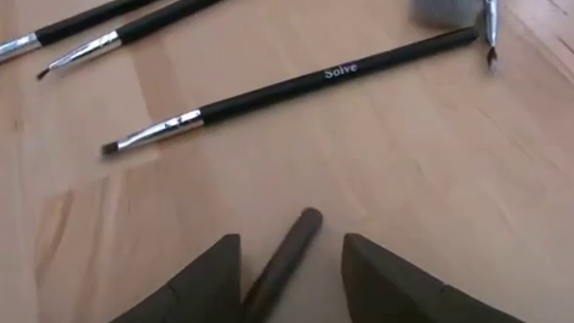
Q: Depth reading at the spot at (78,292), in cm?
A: 10.1 centimetres
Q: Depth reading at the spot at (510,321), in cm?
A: 6.4 centimetres
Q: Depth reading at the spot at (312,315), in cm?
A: 9.8 centimetres
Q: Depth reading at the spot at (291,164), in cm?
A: 11.9 centimetres
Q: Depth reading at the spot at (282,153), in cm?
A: 12.1 centimetres
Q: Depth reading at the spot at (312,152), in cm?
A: 12.1 centimetres
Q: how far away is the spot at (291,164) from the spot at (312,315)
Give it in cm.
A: 4.4 centimetres
